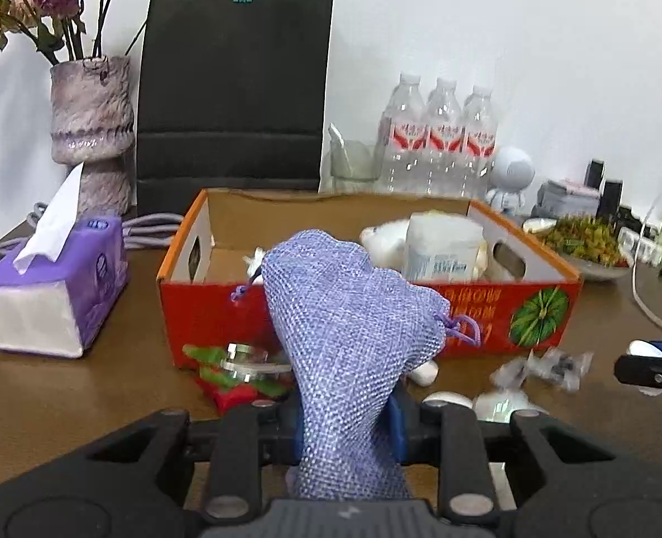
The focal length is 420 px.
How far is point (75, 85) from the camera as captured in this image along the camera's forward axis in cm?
44.6

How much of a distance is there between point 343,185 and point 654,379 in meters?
0.526

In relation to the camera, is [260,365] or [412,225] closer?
[260,365]

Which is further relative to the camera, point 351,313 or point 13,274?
point 13,274

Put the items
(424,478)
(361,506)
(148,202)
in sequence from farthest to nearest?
(148,202) → (424,478) → (361,506)

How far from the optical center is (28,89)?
0.533 m

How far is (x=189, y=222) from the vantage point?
35.5 centimetres

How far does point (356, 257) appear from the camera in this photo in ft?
0.560

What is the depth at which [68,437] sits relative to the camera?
0.685 feet

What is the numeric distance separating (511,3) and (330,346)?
29.03 inches

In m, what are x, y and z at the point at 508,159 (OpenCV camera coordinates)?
(0.297, -0.188, 0.645)

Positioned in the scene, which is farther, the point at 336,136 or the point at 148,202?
the point at 336,136

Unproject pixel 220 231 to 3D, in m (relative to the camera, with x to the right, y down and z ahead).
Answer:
(-0.128, -0.044, 0.472)

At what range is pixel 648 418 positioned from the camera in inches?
9.78

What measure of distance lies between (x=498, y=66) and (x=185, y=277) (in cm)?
62.8

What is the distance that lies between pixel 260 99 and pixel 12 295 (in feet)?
1.271

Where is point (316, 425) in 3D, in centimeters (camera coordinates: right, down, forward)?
(-0.4, 4.4, 11.3)

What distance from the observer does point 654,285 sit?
496 millimetres

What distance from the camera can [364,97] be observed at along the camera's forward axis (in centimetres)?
63.5

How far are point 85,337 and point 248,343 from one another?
0.134 meters

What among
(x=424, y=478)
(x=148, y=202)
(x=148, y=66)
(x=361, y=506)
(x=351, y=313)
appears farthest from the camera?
(x=148, y=202)

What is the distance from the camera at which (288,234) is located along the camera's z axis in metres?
0.487

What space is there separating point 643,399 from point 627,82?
735 millimetres
